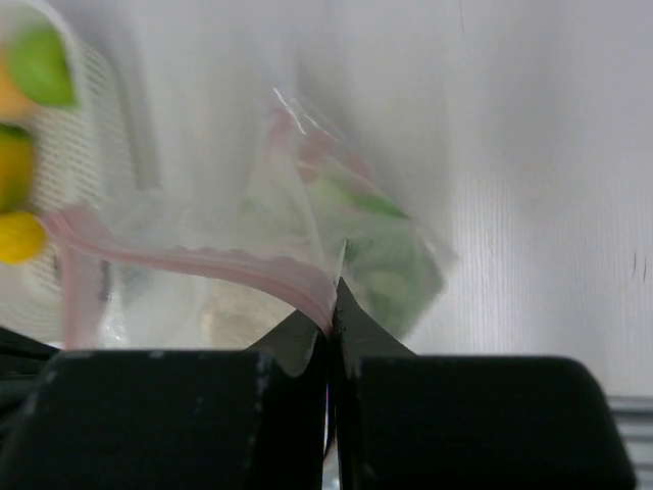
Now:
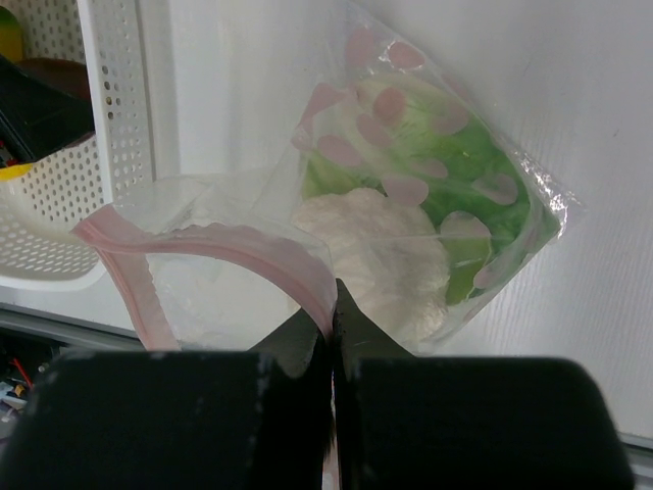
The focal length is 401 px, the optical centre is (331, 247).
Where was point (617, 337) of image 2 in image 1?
[550, 307]
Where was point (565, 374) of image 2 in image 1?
on the gripper
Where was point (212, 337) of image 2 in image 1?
hidden
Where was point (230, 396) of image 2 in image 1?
on the gripper
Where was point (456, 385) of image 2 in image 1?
on the gripper
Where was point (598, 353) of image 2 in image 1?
[539, 325]
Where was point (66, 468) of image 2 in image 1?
on the gripper
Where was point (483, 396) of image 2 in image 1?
on the gripper
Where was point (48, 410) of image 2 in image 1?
on the gripper
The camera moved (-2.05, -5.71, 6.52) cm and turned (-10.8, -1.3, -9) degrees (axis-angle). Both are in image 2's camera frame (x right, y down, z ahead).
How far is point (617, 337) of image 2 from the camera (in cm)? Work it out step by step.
Match in image 1: (550, 307)
Lens distortion: small
With the camera's turn undone = (550, 307) rotated by (10.8, 1.3, 9) degrees = (552, 265)
Shift in y = 265 − 337 = -72 px
Pixels from centre = 265 − 247 = 18 px
Depth = (focal length × move down − pixels from centre × move ahead) / shift = (401 × (-5.71) − 18 × 6.52) / (-72) = (-2289.71 − 117.36) / (-72) = -2407.07 / (-72) = 33.4 cm
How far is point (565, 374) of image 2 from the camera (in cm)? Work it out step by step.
Match in image 1: it moves with the camera, so can't triangulate
Depth by eye ≈ 3.4 cm
